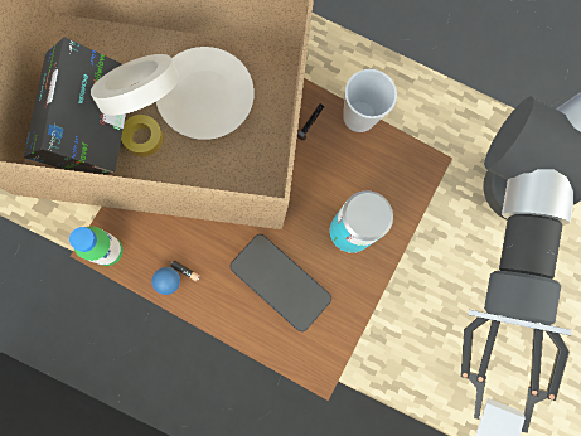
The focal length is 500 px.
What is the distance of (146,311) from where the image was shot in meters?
1.34

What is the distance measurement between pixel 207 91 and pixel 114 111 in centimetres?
18.7

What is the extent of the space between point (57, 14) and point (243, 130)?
1.138 feet

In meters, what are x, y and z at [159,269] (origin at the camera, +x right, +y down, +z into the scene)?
(-0.186, 0.073, 0.706)

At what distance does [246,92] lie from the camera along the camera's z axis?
2.560 feet

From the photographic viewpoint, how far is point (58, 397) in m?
1.16

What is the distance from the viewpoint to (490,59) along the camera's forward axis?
1.55 metres

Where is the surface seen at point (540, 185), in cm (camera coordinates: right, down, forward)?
(24.3, -3.1, 49.5)

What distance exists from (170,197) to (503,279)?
0.39 meters

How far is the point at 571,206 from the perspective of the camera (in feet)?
1.64

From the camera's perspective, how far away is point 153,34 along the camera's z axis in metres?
0.80

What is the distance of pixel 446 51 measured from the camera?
155.1 cm

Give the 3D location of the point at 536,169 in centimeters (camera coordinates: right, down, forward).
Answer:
(24.0, -4.7, 49.9)

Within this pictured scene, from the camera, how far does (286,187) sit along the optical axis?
0.59 meters

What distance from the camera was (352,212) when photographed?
2.111 ft
